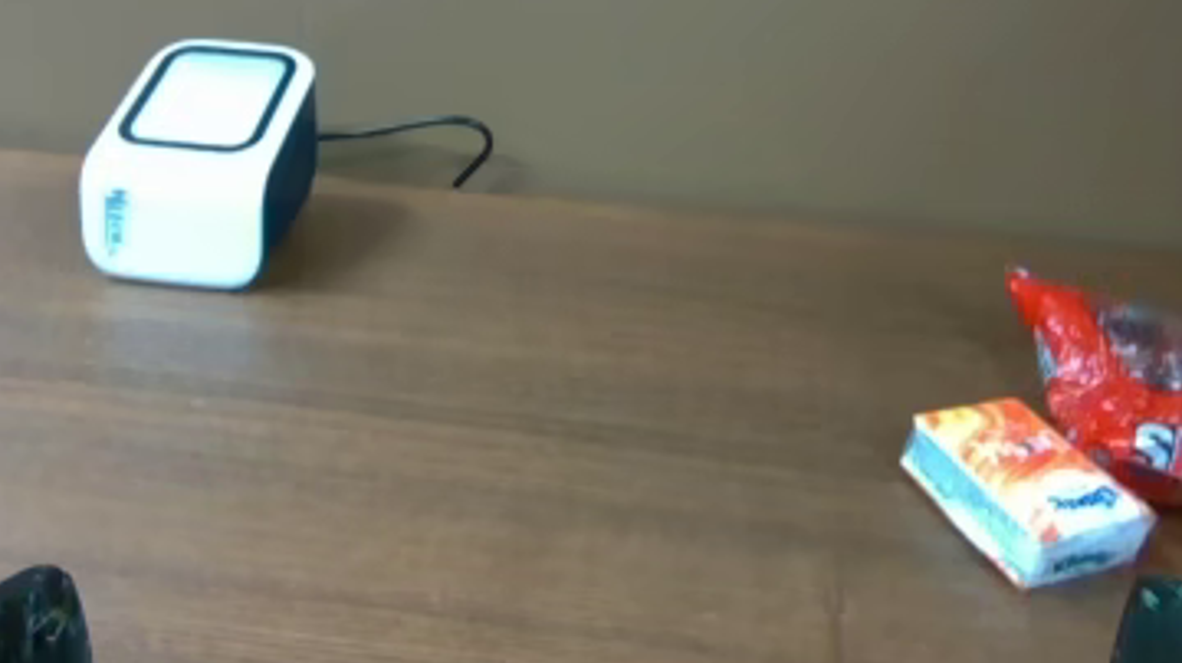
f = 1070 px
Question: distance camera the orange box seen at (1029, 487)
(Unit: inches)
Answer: Close to 14.4 inches.

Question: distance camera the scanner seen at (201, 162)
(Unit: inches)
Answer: Close to 19.4 inches.

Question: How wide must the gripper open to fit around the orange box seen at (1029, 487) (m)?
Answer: Roughly 0.051 metres.

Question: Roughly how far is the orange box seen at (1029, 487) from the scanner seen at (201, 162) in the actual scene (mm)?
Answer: Just about 376 millimetres.

